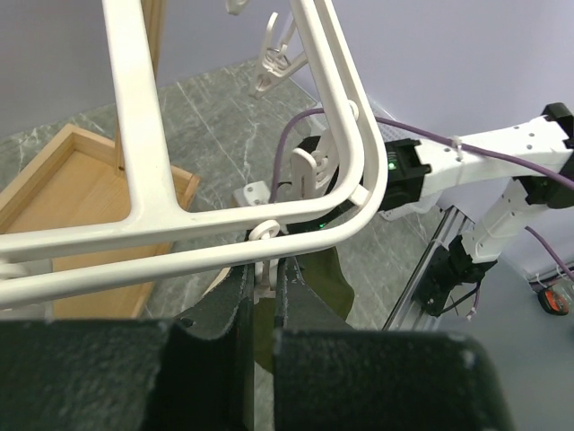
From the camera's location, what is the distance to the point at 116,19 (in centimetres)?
12.9

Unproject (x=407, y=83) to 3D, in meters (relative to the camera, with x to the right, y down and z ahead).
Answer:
(0.318, -0.349, 0.911)

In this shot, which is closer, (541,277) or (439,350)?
(439,350)

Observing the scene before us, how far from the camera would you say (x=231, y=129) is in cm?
81.2

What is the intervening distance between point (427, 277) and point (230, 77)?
696 mm

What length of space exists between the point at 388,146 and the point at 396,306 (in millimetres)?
391

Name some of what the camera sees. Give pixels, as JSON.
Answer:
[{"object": "small dangling white clip", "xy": [263, 280]}]

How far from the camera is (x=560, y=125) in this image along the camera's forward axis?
0.431 metres

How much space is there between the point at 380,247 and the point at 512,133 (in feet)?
1.328

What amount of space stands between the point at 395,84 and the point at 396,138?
14.2 centimetres

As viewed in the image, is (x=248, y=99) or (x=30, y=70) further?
(x=248, y=99)

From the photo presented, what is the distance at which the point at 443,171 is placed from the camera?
42.6 cm

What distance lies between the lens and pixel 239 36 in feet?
2.933

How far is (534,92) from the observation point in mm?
763

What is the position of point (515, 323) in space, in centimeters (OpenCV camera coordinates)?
(55.2, 25.4, 83.4)

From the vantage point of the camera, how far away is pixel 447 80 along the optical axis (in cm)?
85.2

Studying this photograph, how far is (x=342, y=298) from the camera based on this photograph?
2.173ft

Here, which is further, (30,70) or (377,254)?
(377,254)
